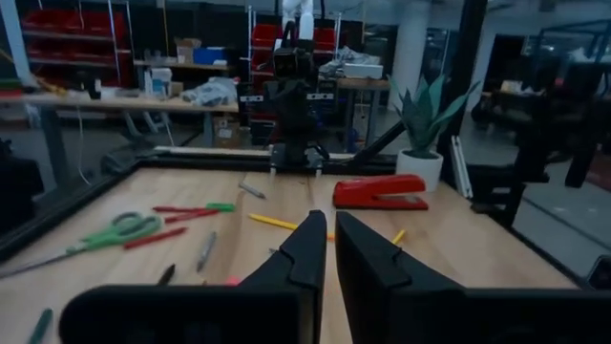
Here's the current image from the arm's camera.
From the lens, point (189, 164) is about 0.73 m away.
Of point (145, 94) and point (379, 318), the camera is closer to point (379, 318).
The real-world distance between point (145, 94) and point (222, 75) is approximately 1.89 m.
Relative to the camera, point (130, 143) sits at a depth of 3.28 m.
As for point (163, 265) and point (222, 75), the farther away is point (222, 75).
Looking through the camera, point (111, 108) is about 1.98 m away.
